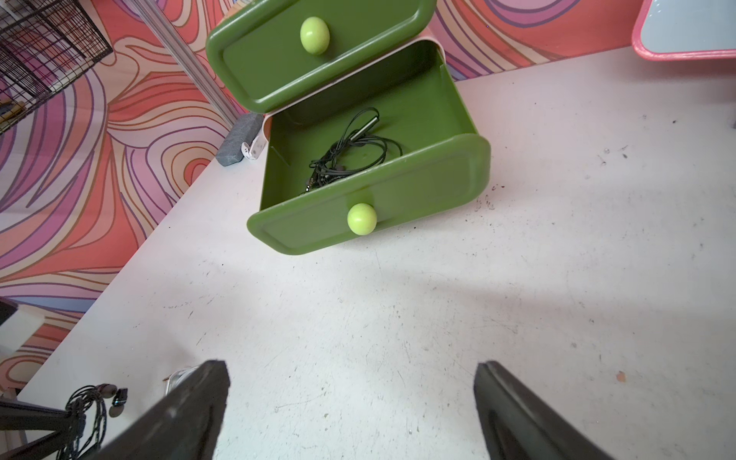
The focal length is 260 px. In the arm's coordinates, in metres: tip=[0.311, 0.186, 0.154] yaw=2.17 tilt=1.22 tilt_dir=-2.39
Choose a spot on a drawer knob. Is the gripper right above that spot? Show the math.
Drawer knob: at (361, 214)
Going straight down, the gripper lands at: (429, 427)
Offset right in the picture ≈ -0.014 m
Offset up in the picture ≈ 0.122 m
Picture right, in the arm's axes = (cos(yaw), sin(yaw)) = (cos(2.17), sin(2.17)) = (-0.564, 0.826)
Picture up, in the arm's axes = (-sin(yaw), cos(yaw)) = (-0.826, -0.564)
Move = offset right × picture right + offset up × picture up = -0.014 × (-0.564, 0.826) + 0.122 × (-0.826, -0.564) = (-0.093, -0.080) m
Target = tip + move = (0.311, 0.186) + (-0.093, -0.080) = (0.218, 0.106) m
Distance to move = √((-0.093)² + (-0.080)²) = 0.123 m
Lined up (within 0.02 m)? 0.123 ≥ 0.02, so no
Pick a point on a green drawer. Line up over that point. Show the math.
Green drawer: at (423, 183)
Going straight down, the gripper lands at: (429, 427)
Offset right in the picture ≈ 0.038 m, after correcting for the viewing angle (in raw pixels, the point is left of the landing spot)
Offset up in the picture ≈ 0.132 m
Picture right, in the arm's axes = (cos(yaw), sin(yaw)) = (cos(2.17), sin(2.17)) = (-0.564, 0.826)
Picture up, in the arm's axes = (-sin(yaw), cos(yaw)) = (-0.826, -0.564)
Move = offset right × picture right + offset up × picture up = 0.038 × (-0.564, 0.826) + 0.132 × (-0.826, -0.564) = (-0.130, -0.043) m
Target = tip + move = (0.311, 0.186) + (-0.130, -0.043) = (0.181, 0.143) m
Distance to move = √((-0.130)² + (-0.043)²) = 0.137 m
Lined up before the move (within 0.02 m)? 0.137 ≥ 0.02, so no
